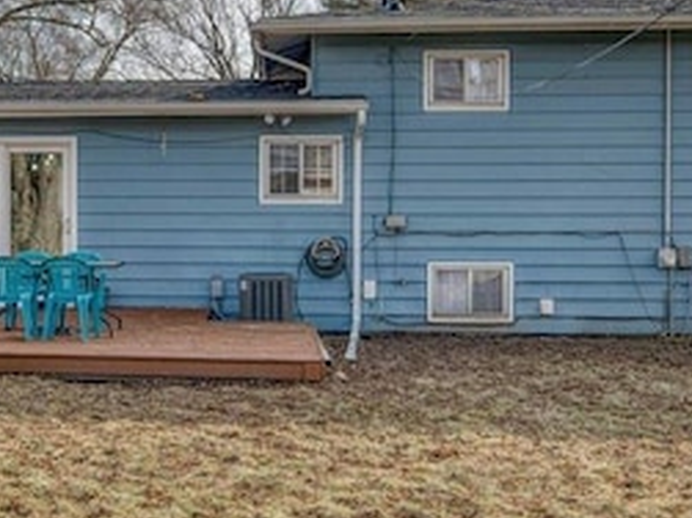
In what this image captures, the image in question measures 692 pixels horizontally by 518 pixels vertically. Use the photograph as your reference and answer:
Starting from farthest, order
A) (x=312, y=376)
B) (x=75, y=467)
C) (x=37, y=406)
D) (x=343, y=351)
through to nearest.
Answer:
(x=343, y=351), (x=312, y=376), (x=37, y=406), (x=75, y=467)

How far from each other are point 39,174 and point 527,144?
5.20 metres

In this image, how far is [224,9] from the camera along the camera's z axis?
75.5 ft

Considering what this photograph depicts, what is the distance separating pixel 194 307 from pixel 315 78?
276 centimetres

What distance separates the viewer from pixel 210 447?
5.26 metres

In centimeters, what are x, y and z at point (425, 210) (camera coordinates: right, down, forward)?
(80, -52, 1010)

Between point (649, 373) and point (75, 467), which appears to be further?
point (649, 373)

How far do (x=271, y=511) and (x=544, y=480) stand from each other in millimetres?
1487

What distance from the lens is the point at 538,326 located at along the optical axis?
10334 mm

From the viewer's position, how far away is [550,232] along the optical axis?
10272 millimetres

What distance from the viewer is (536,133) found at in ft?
33.4

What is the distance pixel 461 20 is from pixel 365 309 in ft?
10.3

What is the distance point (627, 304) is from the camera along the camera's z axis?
34.1ft

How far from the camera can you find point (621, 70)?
33.6ft

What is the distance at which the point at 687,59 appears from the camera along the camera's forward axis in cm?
1025

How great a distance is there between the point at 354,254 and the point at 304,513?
5.80 meters

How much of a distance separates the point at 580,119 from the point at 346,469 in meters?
6.35

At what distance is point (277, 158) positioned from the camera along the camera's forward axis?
983 cm

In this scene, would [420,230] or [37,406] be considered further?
[420,230]

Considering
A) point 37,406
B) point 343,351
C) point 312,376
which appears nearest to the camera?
point 37,406

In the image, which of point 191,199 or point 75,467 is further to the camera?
point 191,199

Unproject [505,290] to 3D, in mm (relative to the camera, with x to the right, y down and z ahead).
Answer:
(1631, 325, 10286)

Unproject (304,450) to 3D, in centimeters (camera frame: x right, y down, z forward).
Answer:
(-25, 108, 531)
